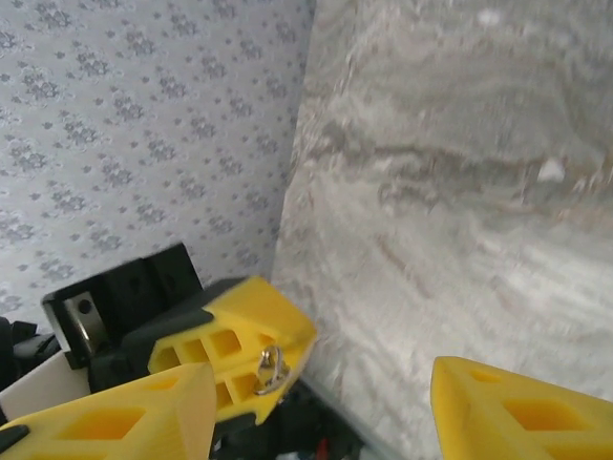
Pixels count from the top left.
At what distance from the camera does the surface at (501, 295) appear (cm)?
34.0 cm
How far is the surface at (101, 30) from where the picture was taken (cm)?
68.9 cm
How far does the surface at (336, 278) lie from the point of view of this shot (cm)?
57.9 cm
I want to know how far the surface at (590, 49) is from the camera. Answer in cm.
29.8 cm
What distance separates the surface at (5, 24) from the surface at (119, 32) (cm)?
15.8 cm
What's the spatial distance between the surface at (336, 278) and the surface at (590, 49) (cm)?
38.8 cm
